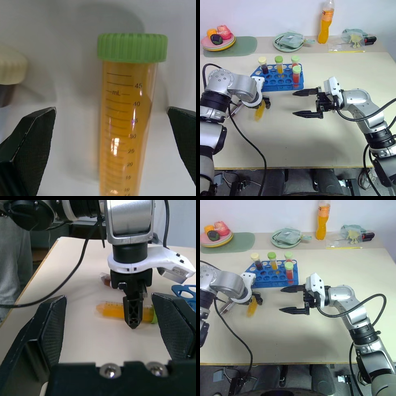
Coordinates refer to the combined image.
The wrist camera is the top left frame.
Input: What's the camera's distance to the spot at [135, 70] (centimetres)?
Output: About 8.1 centimetres.
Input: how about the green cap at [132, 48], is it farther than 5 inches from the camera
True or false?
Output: false
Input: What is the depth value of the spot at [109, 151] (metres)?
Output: Somewhere near 0.098 metres.
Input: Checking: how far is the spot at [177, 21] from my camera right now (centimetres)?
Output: Roughly 9.4 centimetres.
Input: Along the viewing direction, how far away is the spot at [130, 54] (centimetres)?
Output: Approximately 7.7 centimetres.
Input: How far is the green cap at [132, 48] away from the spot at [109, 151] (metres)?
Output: It's about 0.060 metres.
